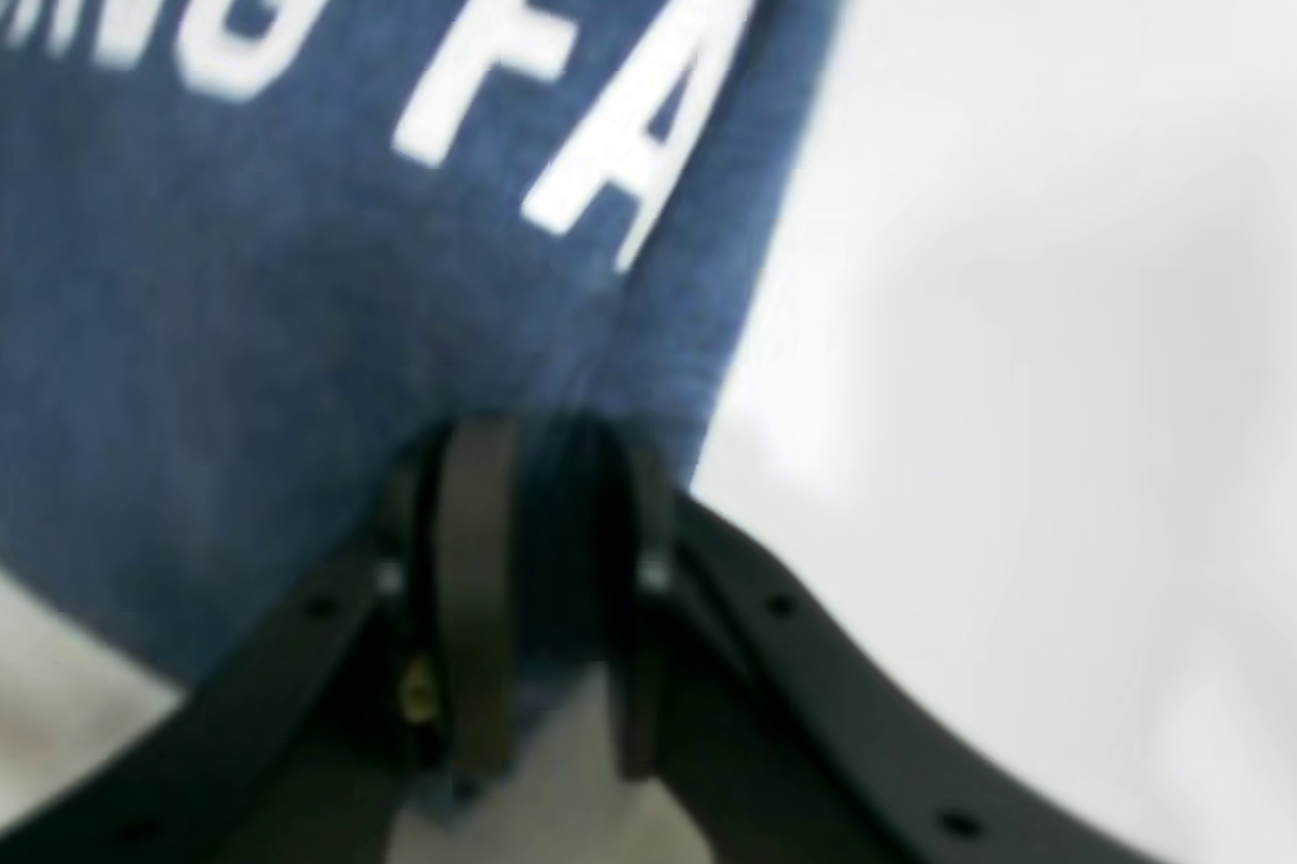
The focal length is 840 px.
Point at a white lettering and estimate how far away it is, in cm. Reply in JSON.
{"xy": [615, 154], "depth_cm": 12.7}
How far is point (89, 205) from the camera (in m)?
0.138
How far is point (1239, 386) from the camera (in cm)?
11.0
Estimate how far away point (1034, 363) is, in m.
0.117
